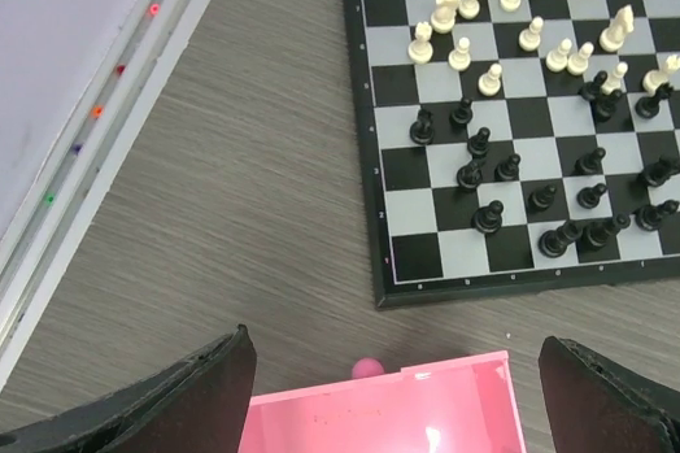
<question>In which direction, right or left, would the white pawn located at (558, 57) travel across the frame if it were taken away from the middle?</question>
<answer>right</answer>
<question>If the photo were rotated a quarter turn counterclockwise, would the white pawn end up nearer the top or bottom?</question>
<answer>top</answer>
